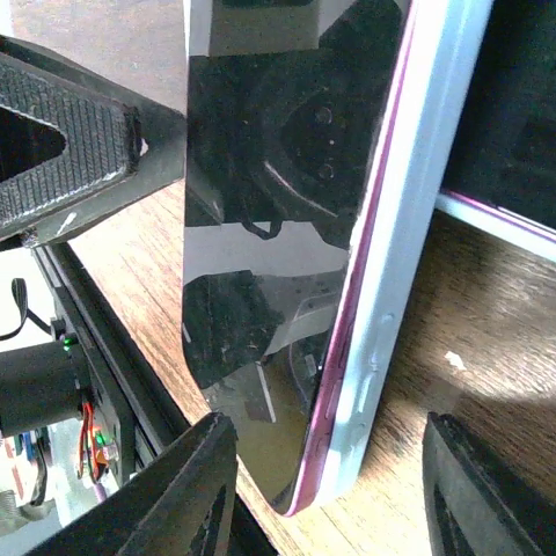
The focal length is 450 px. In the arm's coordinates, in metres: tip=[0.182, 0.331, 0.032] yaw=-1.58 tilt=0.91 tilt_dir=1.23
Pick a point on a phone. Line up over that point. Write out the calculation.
Phone: at (320, 127)
Going straight down, the gripper lands at: (339, 436)
Offset right in the picture ≈ 0.001 m
Offset up in the picture ≈ 0.062 m
Picture right, in the arm's axes = (cos(yaw), sin(yaw)) = (cos(-1.58), sin(-1.58)) = (-0.009, -1.000)
Picture up, in the arm's axes = (-sin(yaw), cos(yaw)) = (1.000, -0.009)
Move = offset right · picture right + offset up · picture up = 0.001 · (-0.009, -1.000) + 0.062 · (1.000, -0.009) = (0.062, -0.002) m
New position = tip + move = (0.182, 0.331) + (0.062, -0.002) = (0.244, 0.329) m
Distance to move = √(0.062² + (-0.002)²) = 0.062 m
Lined up before moving (within 0.02 m)? 0.062 ≥ 0.02, so no
